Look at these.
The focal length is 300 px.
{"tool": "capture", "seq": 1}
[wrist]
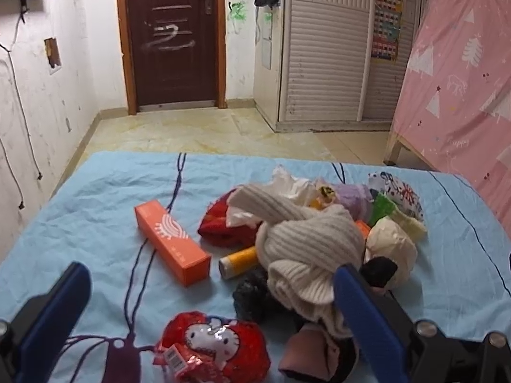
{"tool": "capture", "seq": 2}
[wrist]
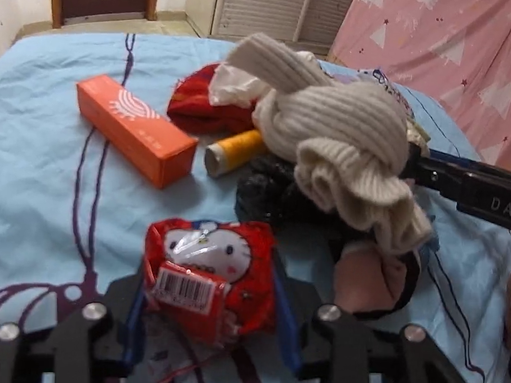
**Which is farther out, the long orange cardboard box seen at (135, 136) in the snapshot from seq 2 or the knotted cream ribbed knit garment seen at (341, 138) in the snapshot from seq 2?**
the long orange cardboard box

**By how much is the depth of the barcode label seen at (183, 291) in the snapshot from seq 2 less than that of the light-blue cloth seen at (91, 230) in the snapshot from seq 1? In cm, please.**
18 cm

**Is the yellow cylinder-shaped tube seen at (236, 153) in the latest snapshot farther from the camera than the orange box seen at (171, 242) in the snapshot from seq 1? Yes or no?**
no

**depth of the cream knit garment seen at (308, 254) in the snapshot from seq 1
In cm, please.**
16 cm

